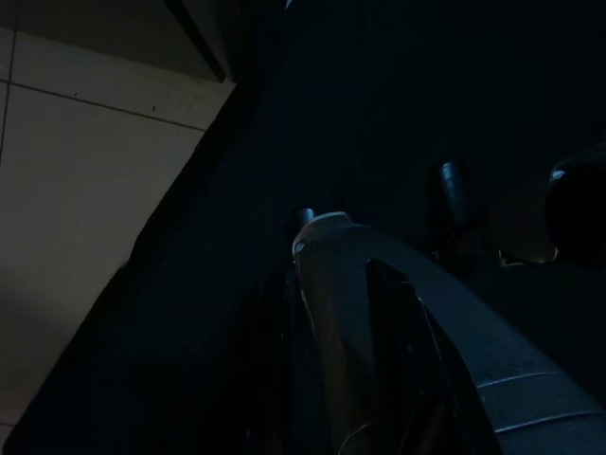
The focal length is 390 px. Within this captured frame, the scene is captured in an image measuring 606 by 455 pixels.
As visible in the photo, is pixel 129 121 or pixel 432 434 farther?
pixel 129 121

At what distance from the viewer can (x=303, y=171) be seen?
0.636m

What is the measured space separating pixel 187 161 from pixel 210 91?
13.2 centimetres

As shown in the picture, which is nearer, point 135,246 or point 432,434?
point 432,434

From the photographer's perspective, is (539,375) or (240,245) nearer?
(539,375)

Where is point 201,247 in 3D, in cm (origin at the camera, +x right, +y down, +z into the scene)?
(-17.2, 3.5, 63.1)

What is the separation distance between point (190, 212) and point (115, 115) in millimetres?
219

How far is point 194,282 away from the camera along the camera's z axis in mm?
631

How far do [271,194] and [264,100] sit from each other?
0.150 m

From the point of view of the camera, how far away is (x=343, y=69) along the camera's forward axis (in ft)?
2.080

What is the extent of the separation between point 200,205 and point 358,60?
35.2cm

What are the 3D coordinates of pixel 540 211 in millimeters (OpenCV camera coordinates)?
(198, -12, 325)

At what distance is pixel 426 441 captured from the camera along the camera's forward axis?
0.227ft

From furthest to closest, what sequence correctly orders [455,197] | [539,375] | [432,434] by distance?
1. [455,197]
2. [539,375]
3. [432,434]

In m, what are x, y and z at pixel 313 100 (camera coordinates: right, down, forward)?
(0.012, -0.205, 0.631)

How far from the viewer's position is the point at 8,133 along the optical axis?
0.655m

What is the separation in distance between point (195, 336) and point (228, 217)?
0.204m

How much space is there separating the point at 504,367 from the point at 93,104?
730 mm

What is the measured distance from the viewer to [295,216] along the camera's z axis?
63.4 cm

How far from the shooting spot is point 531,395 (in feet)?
0.341

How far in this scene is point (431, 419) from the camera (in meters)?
0.066

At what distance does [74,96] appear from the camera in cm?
65.4

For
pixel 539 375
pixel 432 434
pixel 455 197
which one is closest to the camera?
pixel 432 434
